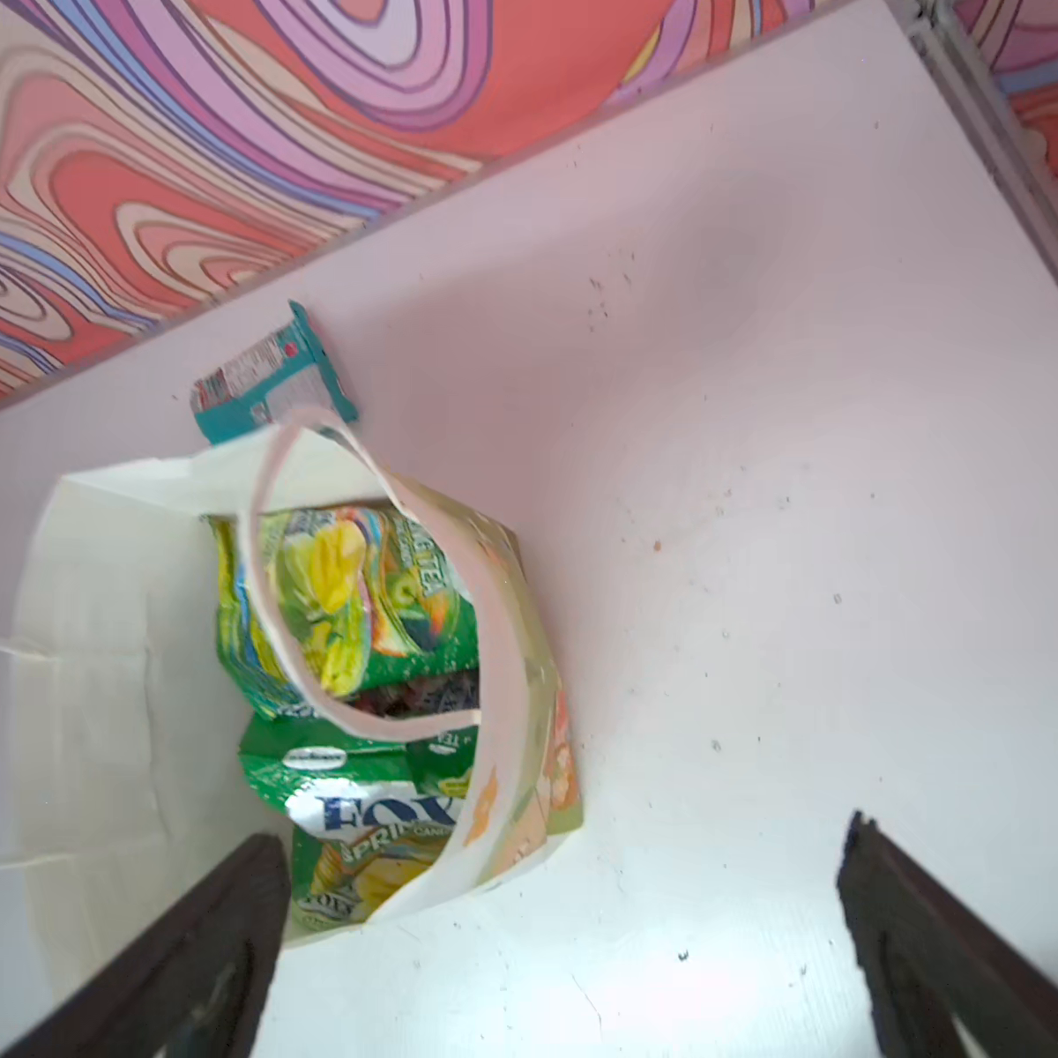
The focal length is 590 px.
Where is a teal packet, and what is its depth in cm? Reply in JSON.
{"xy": [279, 376], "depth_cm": 55.3}
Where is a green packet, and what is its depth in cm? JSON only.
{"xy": [373, 604], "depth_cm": 29.1}
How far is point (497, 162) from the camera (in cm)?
61.0
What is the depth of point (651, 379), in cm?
48.6
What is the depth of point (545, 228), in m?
0.553
